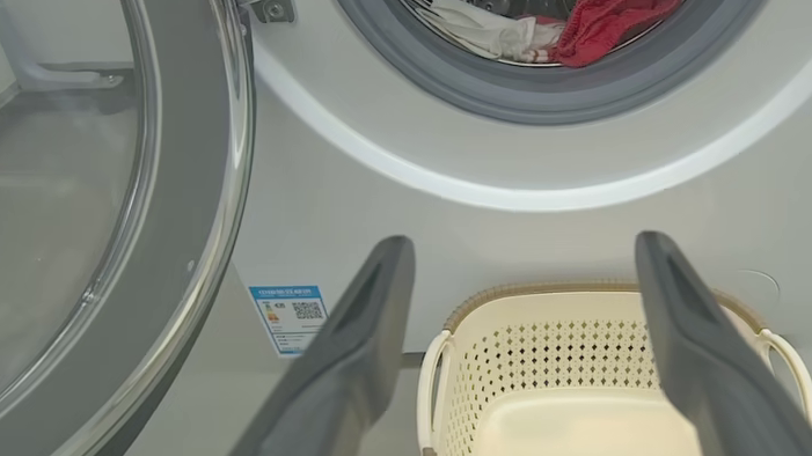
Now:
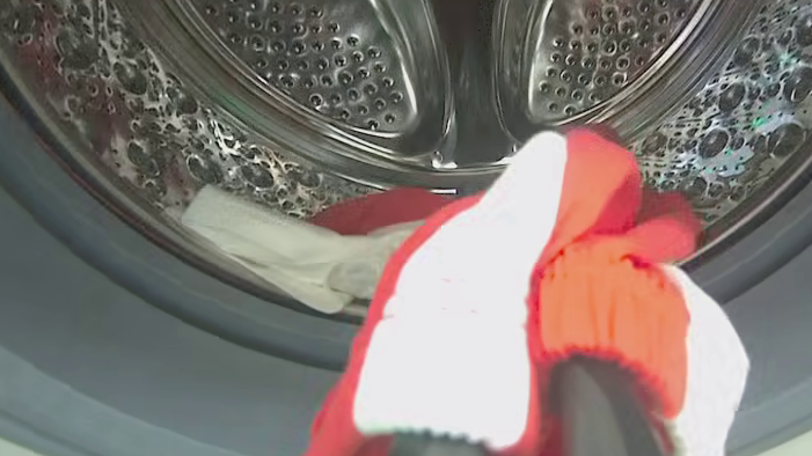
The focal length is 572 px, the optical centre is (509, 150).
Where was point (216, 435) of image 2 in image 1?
[460, 59]
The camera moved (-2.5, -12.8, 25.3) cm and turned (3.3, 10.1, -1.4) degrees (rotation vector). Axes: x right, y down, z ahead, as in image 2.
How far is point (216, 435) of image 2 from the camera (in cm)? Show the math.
In image 1: (460, 59)
Lens distortion: small
Corrected for the turn = (460, 59) rotated by (-3.3, -10.1, 1.4) degrees = (358, 88)
Shift in y = 88 − 435 = -347 px
Pixels from centre = 88 − 150 = -62 px
Depth = (focal length × move down − pixels from centre × move ahead) / shift = (572 × (-12.8) − (-62) × 25.3) / (-347) = (-7321.6 − (-1568.6)) / (-347) = -5753 / (-347) = 16.6 cm
